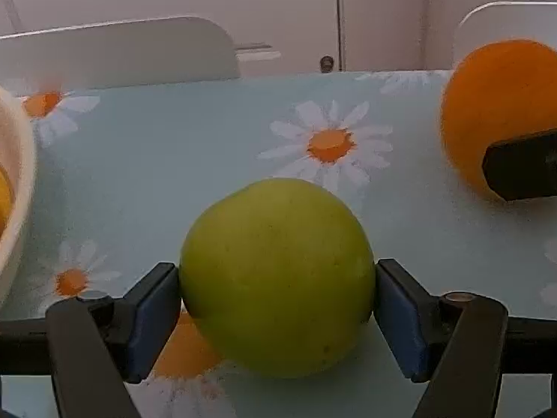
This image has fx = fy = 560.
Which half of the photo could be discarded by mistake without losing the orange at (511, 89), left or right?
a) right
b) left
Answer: b) left
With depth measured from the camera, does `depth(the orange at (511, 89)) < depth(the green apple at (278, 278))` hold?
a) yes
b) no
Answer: b) no
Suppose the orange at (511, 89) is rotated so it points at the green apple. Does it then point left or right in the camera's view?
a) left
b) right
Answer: a) left
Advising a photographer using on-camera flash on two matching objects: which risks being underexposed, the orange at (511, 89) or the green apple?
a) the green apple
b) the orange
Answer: b) the orange
